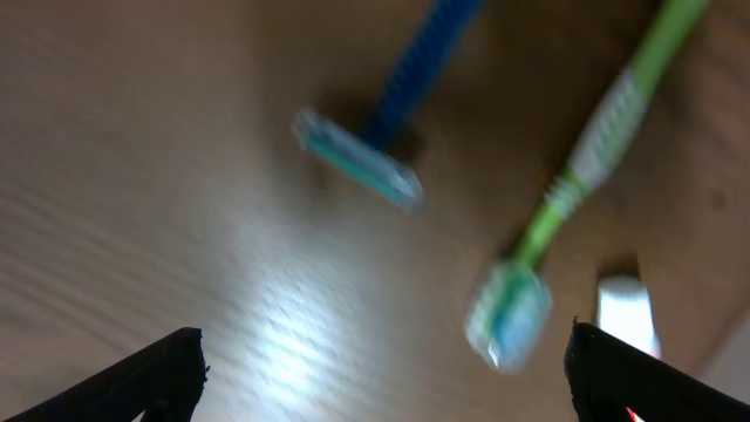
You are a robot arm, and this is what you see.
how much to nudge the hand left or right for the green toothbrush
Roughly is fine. Right 49mm
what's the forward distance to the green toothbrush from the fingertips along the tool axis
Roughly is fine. ~38mm
